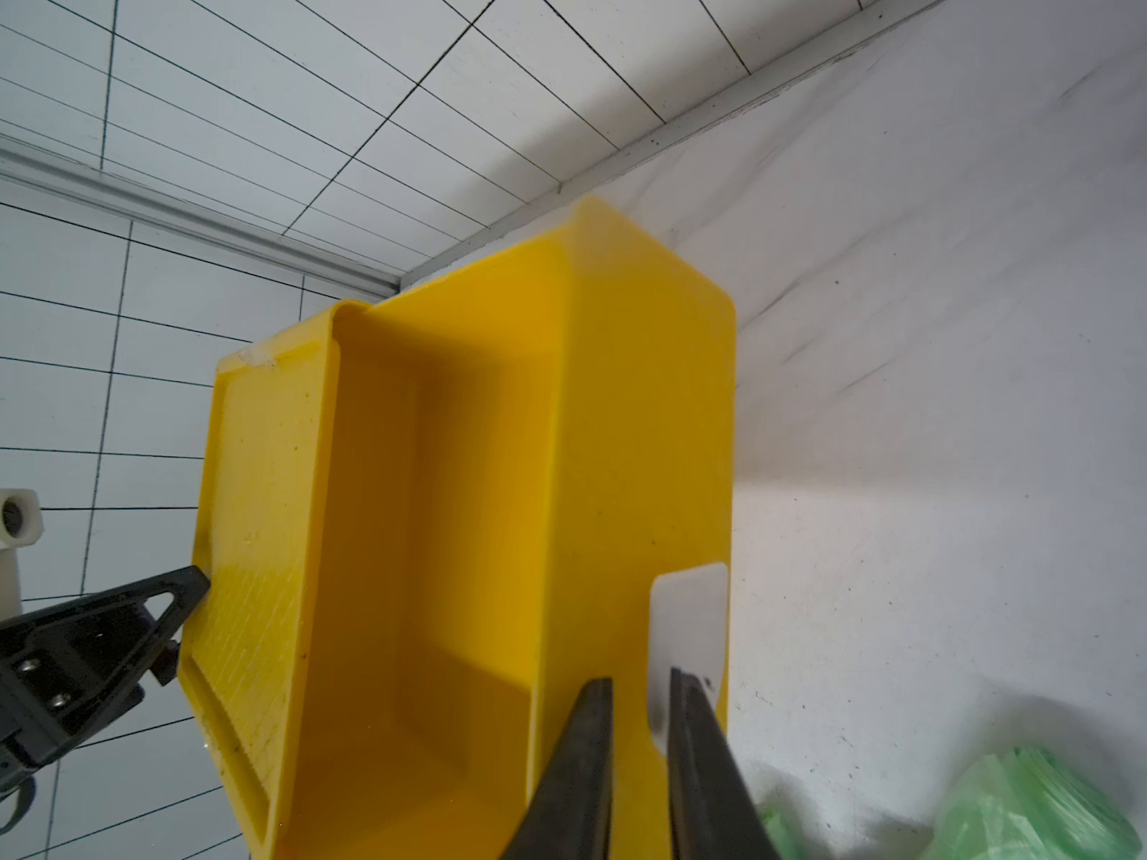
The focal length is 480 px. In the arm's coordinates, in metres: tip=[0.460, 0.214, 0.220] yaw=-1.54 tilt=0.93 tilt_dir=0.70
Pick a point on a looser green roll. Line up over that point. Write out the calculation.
Looser green roll: pixel (1020, 808)
Where the gripper would land: (654, 700)
Gap right in the picture ≈ 0.044 m
Gap up in the picture ≈ -0.060 m
Picture right, in the arm's axes = (cos(yaw), sin(yaw)) = (cos(-1.54), sin(-1.54)) = (0.031, -1.000)
Picture up, in the arm's axes = (-sin(yaw), cos(yaw)) = (1.000, 0.031)
Move = gap right · picture right + gap up · picture up = 0.044 · (0.031, -1.000) + (-0.060) · (1.000, 0.031) = (-0.059, -0.046) m
Target = tip + move = (0.460, 0.214) + (-0.059, -0.046) = (0.401, 0.168) m
Distance to move = √((-0.059)² + (-0.046)²) = 0.075 m
Lined up already (within 0.02 m)? 0.075 ≥ 0.02, so no
